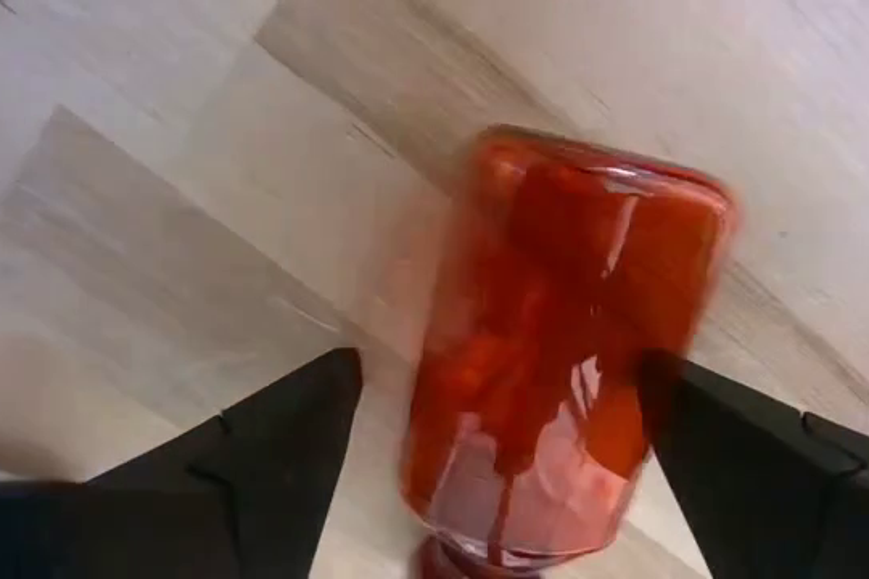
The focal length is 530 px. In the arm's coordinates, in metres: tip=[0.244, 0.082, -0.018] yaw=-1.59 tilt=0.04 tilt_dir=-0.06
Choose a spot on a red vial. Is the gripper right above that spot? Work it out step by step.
Red vial: pixel (567, 348)
Spot straight below the gripper: (513, 379)
Offset right in the picture ≈ 0.008 m
Offset up in the picture ≈ 0.014 m
Picture right, in the arm's axes = (cos(yaw), sin(yaw)) = (cos(-1.59), sin(-1.59)) = (-0.019, -1.000)
Picture up, in the arm's axes = (-sin(yaw), cos(yaw)) = (1.000, -0.019)
Move = offset right × picture right + offset up × picture up = 0.008 × (-0.019, -1.000) + 0.014 × (1.000, -0.019) = (0.014, -0.008) m
Goal = tip + move = (0.244, 0.082) + (0.014, -0.008) = (0.258, 0.074) m
Length of the move = √(0.014² + (-0.008)²) = 0.016 m
Lined up (within 0.02 m)? 0.016 < 0.02, so yes
